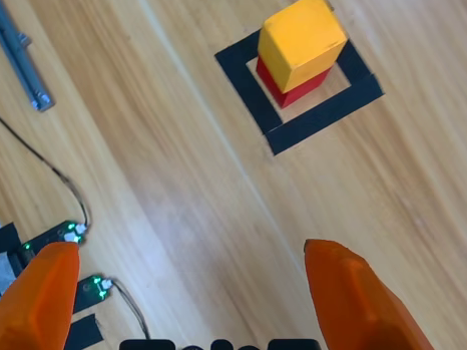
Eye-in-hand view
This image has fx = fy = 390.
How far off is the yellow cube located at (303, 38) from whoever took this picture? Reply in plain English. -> The yellow cube located at (303, 38) sits 10 inches from the camera.
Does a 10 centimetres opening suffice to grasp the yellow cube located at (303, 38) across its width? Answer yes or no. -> yes
